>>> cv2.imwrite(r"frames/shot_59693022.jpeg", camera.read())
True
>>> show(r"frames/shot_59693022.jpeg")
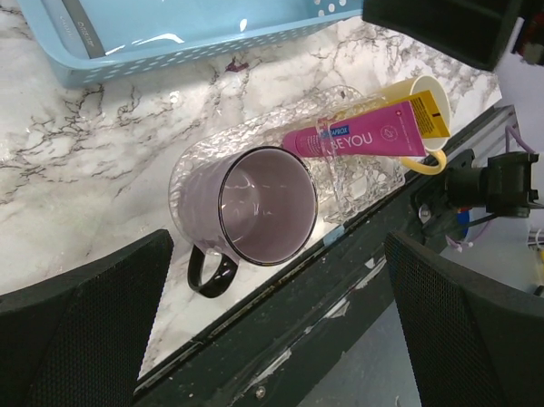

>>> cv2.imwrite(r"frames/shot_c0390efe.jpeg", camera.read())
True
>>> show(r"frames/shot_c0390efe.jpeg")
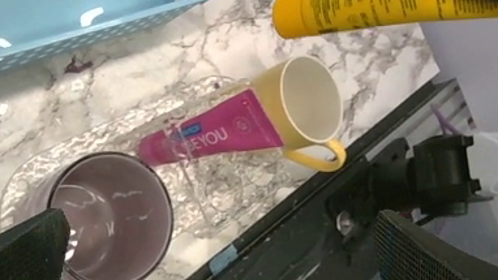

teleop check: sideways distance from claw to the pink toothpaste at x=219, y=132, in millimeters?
The TCP must translate sideways to align with the pink toothpaste at x=219, y=132, by 10 mm left.
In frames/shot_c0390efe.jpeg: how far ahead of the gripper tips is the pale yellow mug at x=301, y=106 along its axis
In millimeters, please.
Measured along the approach axis, the fingertips are short of the pale yellow mug at x=301, y=106 by 282 mm.
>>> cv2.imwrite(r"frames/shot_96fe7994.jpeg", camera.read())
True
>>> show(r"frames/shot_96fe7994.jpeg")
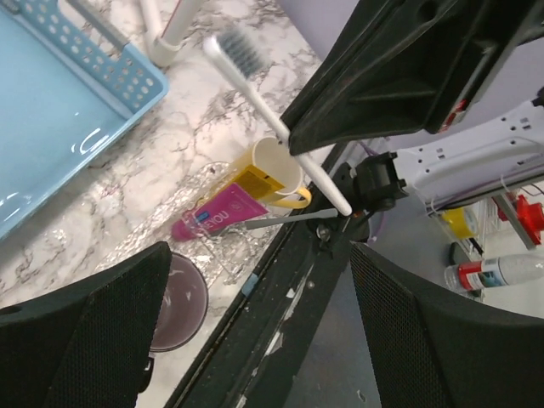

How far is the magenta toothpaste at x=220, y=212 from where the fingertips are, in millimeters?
The distance from the fingertips to the magenta toothpaste at x=220, y=212 is 196 mm.
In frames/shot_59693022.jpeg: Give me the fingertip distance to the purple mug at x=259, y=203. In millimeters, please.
The purple mug at x=259, y=203 sits 194 mm from the gripper's fingertips.
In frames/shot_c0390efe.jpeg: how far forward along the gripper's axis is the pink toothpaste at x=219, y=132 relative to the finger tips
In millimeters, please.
The forward offset of the pink toothpaste at x=219, y=132 from the gripper's fingertips along the gripper's pointing direction is 169 mm.
